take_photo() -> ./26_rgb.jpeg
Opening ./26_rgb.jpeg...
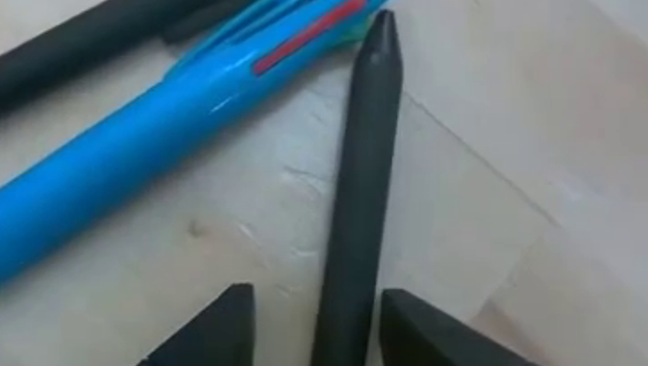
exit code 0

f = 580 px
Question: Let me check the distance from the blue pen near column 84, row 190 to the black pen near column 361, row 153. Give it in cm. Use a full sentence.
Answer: A string stretched from the blue pen near column 84, row 190 to the black pen near column 361, row 153 would measure 5.1 cm.

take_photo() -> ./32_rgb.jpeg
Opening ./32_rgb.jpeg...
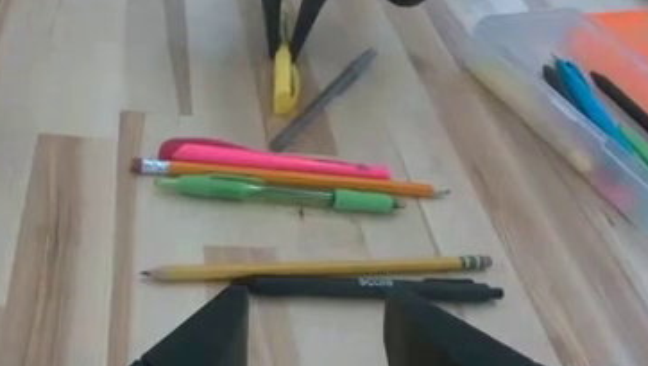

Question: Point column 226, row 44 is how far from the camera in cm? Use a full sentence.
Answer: The distance between the lens and point column 226, row 44 is 42.1 cm.

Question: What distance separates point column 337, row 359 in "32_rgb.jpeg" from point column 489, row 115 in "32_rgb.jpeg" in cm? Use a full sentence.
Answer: Point column 337, row 359 in "32_rgb.jpeg" and point column 489, row 115 in "32_rgb.jpeg" sit about 25.6 cm from each other.

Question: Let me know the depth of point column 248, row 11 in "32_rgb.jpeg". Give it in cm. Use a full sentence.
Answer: From where the picture was taken, point column 248, row 11 in "32_rgb.jpeg" is about 46.1 cm away.

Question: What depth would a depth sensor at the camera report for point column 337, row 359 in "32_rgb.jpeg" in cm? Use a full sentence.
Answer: The range from the camera to point column 337, row 359 in "32_rgb.jpeg" is 26.3 cm.

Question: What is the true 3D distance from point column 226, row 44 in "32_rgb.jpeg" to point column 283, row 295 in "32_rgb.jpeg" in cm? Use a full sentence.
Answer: The segment joining point column 226, row 44 in "32_rgb.jpeg" and point column 283, row 295 in "32_rgb.jpeg" has a length of 21.5 cm.

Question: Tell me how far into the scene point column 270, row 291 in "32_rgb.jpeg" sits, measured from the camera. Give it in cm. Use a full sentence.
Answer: Measured from the camera, point column 270, row 291 in "32_rgb.jpeg" is 27.6 cm away.

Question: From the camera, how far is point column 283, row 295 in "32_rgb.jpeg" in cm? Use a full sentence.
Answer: Relative to the camera, point column 283, row 295 in "32_rgb.jpeg" sits at a depth of 28.0 cm.

